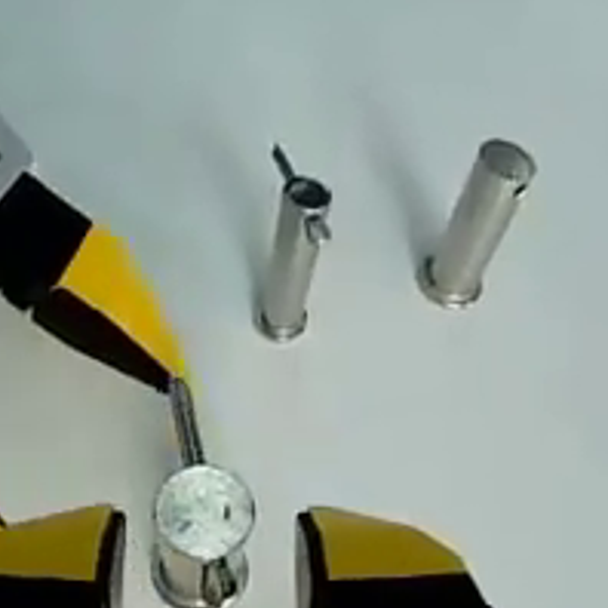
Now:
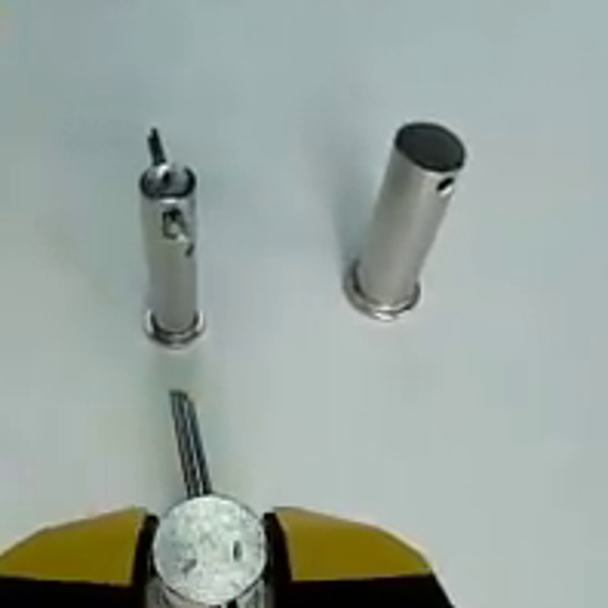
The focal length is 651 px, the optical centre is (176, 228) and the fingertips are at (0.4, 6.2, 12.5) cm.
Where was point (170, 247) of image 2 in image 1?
[300, 249]
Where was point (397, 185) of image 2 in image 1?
[477, 191]
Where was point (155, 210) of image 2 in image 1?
[297, 217]
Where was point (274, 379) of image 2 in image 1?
[367, 364]
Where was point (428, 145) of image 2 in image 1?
[505, 159]
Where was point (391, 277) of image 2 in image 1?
[463, 271]
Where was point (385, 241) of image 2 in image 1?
[461, 240]
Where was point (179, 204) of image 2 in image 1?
[317, 212]
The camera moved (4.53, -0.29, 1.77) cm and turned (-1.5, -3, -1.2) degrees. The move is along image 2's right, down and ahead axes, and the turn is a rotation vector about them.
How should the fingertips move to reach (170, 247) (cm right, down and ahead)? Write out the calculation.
In image 1: (300, 249)
Lens distortion: small
With the camera's turn undone = (300, 249) rotated by (1.5, 3, 1.2) degrees = (335, 235)
Disparity in x = 335 − 170 = 165 px
Pixels from centre = 335 − 176 = 159 px
Depth = (focal length × move right − pixels from centre × move ahead) / disparity = (651 × 4.53 − 159 × 1.77) / 165 = (2949.03 − 281.43) / 165 = 2667.6 / 165 = 16.2 cm
Right of the camera = (x − centre x) × depth / focal length = (170 − 176) × 16.2 / 651 = -0.1 cm
Down from the camera = (y − centre y) × depth / focal length = (247 − 228) × 16.2 / 651 = 0.5 cm
From the fingertips = (right, down, depth) − fingertips = (-0.1, 0.5, 16.2) − (0.4, 6.2, 12.5) = (-0.5, -5.7, 3.7) cm
If I closed now, would that point be between the fingertips? no
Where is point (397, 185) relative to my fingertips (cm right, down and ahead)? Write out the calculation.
In image 1: (477, 191)
Lens distortion: too large to triangulate
Estimated depth ≈ 16.4 cm
Right of the camera ≈ 5.8 cm
Down from the camera ≈ -1.1 cm
From the fingertips = (right, down, depth) − fingertips = (5.8, -1.1, 16.4) − (0.4, 6.2, 12.5) = (5.4, -7.3, 3.9) cm
If I closed now, would that point be between the fingertips? no
